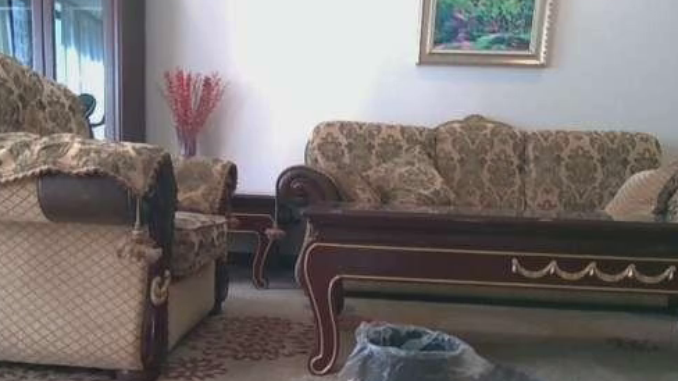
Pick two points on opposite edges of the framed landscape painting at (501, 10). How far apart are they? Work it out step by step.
Physical size ~ 78.4 cm
Opposite edges: (422, 8), (554, 12)
Apparent size = sqrt((554 - 422)**2 + (12 - 8)**2) = 132 px
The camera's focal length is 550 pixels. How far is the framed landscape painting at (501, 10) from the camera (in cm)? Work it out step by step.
Depth = focal length * physical size / apparent size = 550 * 78.4 / 132 = 326.7 cm
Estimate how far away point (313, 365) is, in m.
1.657
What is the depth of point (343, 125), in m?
3.236
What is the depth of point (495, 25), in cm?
330.6
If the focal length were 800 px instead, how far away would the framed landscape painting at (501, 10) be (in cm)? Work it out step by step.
Depth = focal length * physical size / apparent size = 800 * 78.4 / 132 = 475.2 cm
